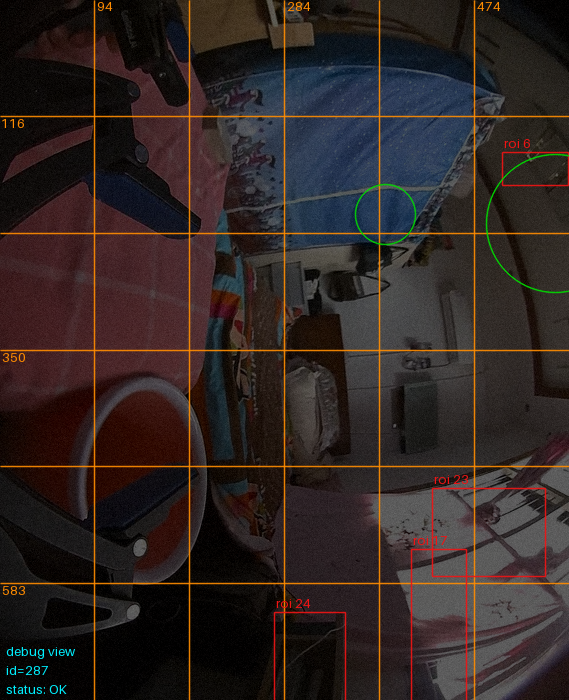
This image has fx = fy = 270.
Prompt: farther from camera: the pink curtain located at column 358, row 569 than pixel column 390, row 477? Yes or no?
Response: No.

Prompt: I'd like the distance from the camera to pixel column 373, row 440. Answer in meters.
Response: ~2.53 m.

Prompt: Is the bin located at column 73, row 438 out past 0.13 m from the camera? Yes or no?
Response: Yes.

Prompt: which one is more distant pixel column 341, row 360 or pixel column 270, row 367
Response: Pixel column 341, row 360.

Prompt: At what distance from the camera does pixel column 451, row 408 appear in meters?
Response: ~2.42 m.

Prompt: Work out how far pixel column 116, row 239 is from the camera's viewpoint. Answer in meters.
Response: ~0.21 m.

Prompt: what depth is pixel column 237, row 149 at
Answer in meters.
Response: ~0.89 m.

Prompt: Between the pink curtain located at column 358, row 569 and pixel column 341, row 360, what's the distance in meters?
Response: ~1.91 m.

